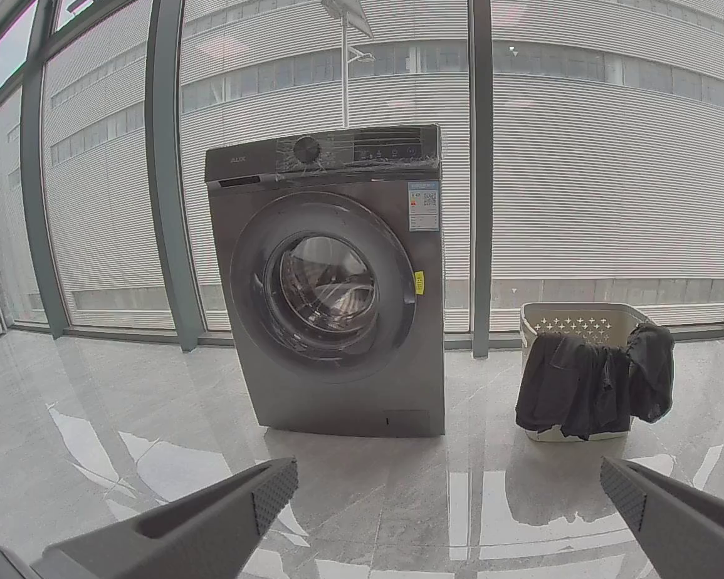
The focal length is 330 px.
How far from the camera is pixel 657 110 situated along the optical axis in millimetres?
920

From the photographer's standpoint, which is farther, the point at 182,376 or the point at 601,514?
the point at 182,376

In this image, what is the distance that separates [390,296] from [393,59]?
1.043 m

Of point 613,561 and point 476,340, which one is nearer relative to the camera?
point 613,561

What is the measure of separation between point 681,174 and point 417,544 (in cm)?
173.5

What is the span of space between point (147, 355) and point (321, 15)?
1831 mm

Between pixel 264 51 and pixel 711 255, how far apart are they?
233.5 cm

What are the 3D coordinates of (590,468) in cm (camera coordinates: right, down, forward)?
(56.1, 46.9, 62.8)

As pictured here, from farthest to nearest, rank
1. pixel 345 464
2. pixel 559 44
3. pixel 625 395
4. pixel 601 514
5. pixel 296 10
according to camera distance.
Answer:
pixel 296 10 > pixel 559 44 > pixel 345 464 > pixel 625 395 > pixel 601 514

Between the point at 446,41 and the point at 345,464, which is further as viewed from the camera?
the point at 446,41

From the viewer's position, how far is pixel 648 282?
1.140m

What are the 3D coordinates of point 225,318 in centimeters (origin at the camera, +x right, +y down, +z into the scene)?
(-72.4, 14.9, 171.8)

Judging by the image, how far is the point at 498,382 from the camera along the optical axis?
3.575 feet

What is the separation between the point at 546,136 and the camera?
1.101 m

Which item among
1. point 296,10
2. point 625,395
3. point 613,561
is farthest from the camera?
point 296,10

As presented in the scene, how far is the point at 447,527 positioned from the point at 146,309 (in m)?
1.998

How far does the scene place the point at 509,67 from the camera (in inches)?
41.54

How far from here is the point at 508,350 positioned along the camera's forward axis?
1309mm

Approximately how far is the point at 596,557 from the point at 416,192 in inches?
33.93

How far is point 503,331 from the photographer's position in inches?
54.30

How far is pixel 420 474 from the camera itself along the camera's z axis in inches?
29.66

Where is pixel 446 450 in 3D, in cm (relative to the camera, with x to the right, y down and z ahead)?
(21.8, 44.6, 81.7)

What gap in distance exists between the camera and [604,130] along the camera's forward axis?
1.022 metres
